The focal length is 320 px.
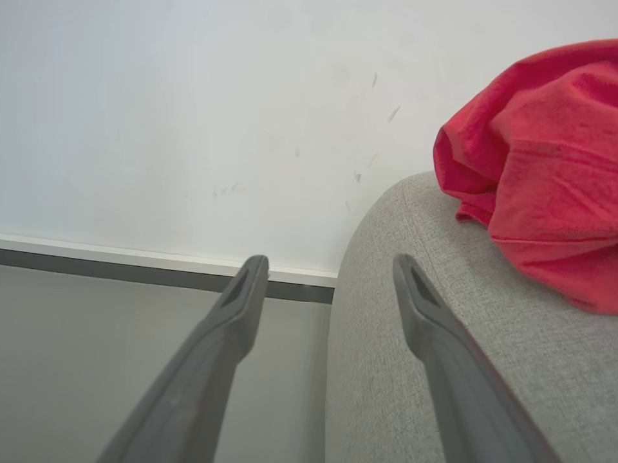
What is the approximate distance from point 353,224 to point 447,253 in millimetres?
312

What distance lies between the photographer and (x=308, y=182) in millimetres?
460

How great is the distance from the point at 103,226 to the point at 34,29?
0.269 m

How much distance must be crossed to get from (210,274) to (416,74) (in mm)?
436

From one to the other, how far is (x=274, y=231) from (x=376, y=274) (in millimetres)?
307

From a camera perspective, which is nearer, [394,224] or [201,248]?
[394,224]

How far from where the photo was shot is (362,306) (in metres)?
0.216

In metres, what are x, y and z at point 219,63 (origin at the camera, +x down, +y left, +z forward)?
(-0.203, 0.106, 0.401)

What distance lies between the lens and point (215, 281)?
21.95 inches

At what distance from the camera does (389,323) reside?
0.561 ft

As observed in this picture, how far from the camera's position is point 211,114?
430 mm

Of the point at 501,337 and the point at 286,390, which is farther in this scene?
the point at 286,390

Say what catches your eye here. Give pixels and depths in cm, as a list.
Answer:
- sofa [384,360]: 15.9 cm

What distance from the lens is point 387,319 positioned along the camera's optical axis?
0.573ft

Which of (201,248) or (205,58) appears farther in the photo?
(201,248)

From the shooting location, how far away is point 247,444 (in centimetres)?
36.4

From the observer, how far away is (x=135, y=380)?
1.393ft

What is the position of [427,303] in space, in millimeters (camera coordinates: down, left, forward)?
(20, -33, 83)
